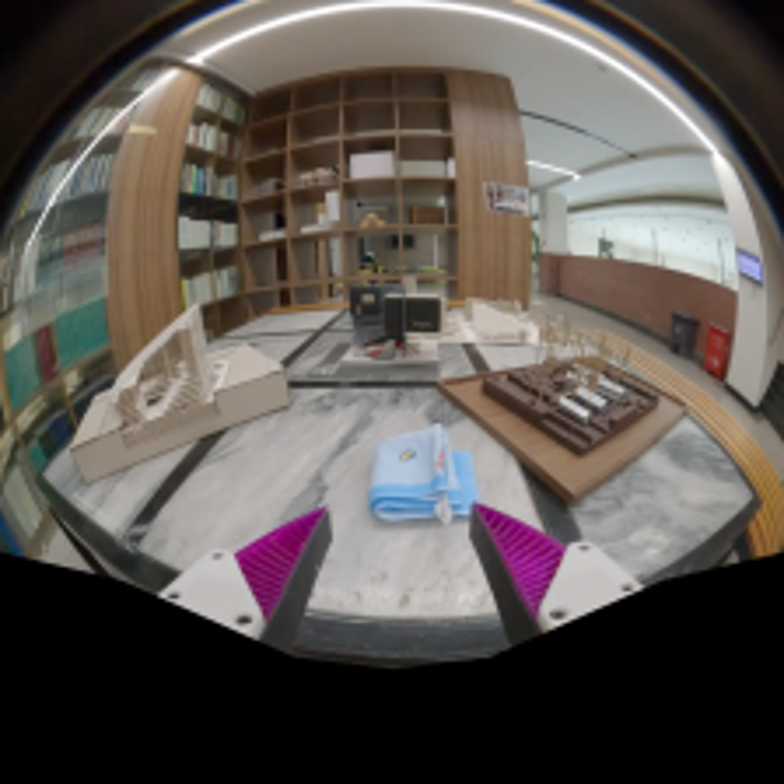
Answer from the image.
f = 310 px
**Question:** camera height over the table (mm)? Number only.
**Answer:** 298

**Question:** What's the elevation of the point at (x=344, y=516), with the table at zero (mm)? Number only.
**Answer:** 0

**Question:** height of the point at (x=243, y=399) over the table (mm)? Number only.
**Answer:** 51

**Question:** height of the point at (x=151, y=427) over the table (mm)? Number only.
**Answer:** 64

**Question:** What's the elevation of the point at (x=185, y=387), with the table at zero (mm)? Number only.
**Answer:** 114

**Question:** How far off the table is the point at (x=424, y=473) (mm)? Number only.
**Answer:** 46

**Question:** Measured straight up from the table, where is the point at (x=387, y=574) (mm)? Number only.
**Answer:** 0

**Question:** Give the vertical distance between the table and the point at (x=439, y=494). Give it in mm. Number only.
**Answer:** 38

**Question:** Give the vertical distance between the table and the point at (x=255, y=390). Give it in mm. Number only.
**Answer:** 61

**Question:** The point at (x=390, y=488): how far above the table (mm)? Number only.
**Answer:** 38

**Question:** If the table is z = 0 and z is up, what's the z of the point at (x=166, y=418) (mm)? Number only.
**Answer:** 70

